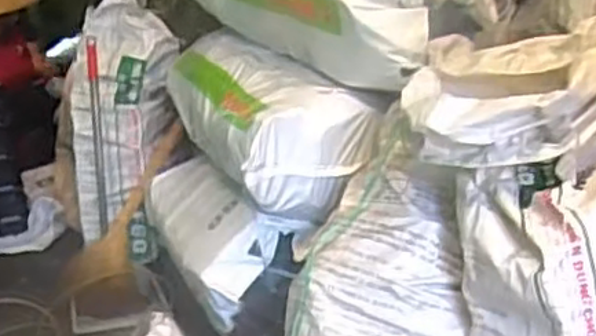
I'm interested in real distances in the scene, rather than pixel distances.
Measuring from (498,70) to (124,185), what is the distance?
147.3 centimetres

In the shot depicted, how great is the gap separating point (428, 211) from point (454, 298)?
0.16 m

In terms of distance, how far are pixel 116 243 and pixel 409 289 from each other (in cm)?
125.1

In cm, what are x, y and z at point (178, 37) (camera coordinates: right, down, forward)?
(-37.8, -41.0, 261.8)

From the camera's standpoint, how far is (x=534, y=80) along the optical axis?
1328mm

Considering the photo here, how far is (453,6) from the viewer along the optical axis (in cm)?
165.6

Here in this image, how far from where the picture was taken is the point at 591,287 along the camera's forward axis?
1093 millimetres

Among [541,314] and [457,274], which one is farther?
[457,274]

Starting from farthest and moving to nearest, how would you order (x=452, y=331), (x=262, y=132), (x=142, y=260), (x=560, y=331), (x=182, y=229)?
(x=142, y=260) → (x=182, y=229) → (x=262, y=132) → (x=452, y=331) → (x=560, y=331)

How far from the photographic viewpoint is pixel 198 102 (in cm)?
205.8

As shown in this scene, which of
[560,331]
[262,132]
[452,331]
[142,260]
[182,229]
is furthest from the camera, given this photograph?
[142,260]

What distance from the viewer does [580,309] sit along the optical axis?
1.10 m

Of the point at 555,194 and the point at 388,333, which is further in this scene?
the point at 388,333

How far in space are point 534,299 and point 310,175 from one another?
65.7 centimetres

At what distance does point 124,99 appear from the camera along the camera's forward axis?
260.5 cm

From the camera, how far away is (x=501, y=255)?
1191mm

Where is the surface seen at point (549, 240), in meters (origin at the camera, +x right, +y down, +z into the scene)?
(0.334, 0.096, 1.103)

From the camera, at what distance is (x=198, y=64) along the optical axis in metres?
2.07

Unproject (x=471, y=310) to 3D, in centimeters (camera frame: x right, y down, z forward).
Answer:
(26.7, 22.0, 127.2)

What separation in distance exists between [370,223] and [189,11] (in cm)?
154.1

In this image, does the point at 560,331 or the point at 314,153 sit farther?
the point at 314,153

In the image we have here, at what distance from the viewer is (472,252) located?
122.5 cm

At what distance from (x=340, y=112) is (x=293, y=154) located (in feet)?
0.43
